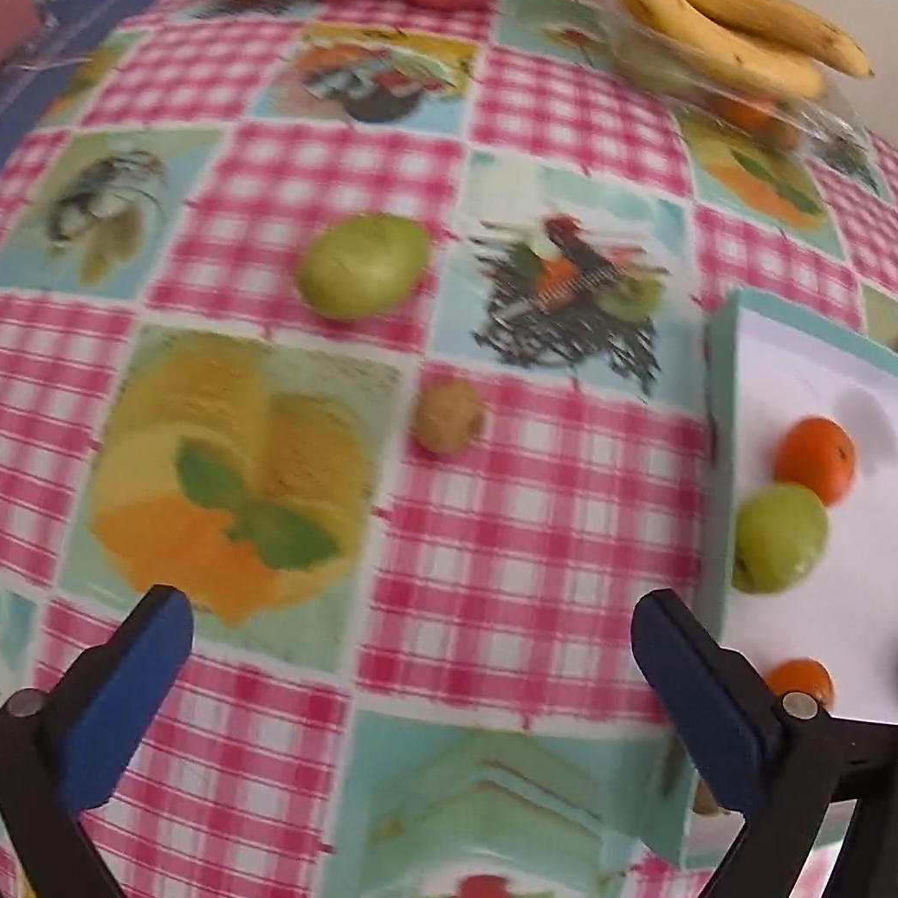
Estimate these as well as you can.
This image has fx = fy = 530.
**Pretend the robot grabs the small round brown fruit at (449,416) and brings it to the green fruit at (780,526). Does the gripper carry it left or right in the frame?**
right

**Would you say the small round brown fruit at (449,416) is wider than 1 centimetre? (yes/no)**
yes

